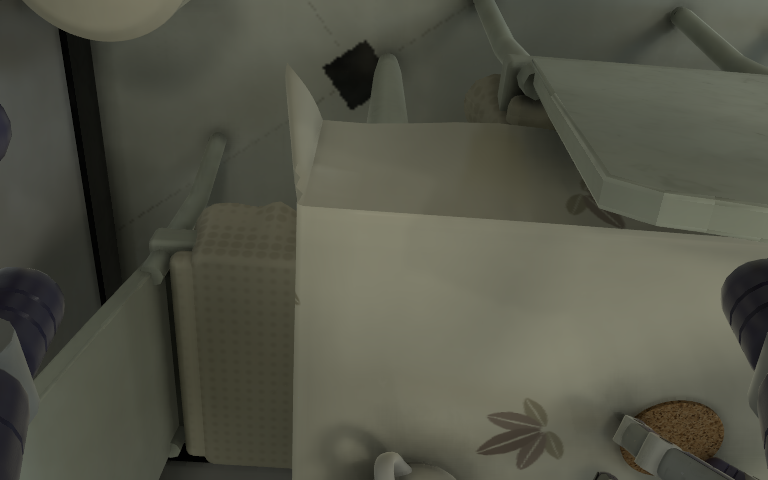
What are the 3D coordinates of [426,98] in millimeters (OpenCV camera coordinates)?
(80, -265, 1280)

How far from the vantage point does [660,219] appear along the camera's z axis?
41.8cm

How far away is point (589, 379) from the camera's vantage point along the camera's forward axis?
25.28 inches

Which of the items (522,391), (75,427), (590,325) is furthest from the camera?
(75,427)

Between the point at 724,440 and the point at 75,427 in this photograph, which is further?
the point at 75,427

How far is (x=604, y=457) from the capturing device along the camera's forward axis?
693mm

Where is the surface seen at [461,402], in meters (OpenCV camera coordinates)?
(0.075, 0.157, 0.657)

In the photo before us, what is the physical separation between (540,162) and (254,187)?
0.83 metres

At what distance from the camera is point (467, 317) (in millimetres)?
607

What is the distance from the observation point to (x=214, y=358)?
3.269 ft

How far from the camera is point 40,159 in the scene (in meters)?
1.10

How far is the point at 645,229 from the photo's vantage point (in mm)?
569

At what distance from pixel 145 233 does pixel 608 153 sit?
1.16 meters

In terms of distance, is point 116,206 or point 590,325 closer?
point 590,325

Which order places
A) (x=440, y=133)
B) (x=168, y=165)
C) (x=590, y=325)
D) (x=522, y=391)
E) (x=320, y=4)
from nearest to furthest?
(x=590, y=325), (x=522, y=391), (x=440, y=133), (x=320, y=4), (x=168, y=165)

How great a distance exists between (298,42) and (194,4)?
0.19 metres

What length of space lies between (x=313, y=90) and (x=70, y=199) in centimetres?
48.0

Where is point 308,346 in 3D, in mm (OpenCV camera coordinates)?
(-69, 97, 625)

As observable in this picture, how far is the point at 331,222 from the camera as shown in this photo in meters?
0.56

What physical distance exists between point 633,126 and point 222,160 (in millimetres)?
950

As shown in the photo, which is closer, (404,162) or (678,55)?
(404,162)

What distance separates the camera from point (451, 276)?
58.6cm

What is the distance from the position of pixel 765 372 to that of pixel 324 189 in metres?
0.44
